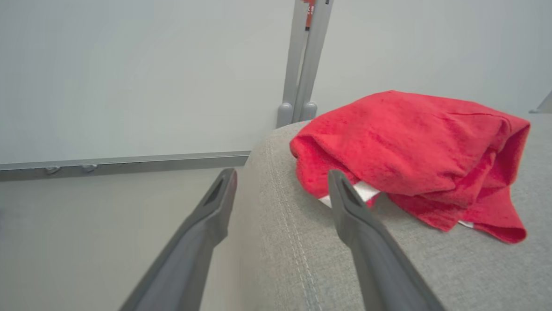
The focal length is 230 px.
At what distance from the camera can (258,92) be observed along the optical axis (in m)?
0.552

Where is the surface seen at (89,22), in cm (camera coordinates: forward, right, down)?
(39.2, -33.1, -23.6)

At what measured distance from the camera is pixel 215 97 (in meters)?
0.537

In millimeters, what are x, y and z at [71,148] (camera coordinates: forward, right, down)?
(538, -494, -16)

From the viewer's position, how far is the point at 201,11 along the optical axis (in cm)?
42.3

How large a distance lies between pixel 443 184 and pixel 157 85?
1.730 feet

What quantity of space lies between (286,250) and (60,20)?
53.0cm

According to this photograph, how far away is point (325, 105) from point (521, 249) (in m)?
0.500

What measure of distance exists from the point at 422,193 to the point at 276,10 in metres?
0.435

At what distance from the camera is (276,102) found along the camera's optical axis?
0.580 meters

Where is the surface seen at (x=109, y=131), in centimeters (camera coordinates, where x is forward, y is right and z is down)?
(53.2, -39.2, -5.6)

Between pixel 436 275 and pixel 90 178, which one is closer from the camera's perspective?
pixel 436 275

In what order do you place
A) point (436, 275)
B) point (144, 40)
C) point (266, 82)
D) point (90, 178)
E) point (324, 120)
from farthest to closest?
point (90, 178)
point (266, 82)
point (144, 40)
point (324, 120)
point (436, 275)

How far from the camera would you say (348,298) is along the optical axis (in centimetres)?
16.1

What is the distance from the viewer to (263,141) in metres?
0.339

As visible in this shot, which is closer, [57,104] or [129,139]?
[57,104]

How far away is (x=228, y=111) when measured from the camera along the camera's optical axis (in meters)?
0.566

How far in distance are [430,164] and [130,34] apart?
0.515m

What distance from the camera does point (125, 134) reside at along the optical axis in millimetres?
548

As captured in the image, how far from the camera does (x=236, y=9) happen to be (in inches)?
17.09

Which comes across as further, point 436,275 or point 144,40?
point 144,40

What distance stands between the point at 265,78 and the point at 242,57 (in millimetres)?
71

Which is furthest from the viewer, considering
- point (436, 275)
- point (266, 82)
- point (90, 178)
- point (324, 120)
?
point (90, 178)
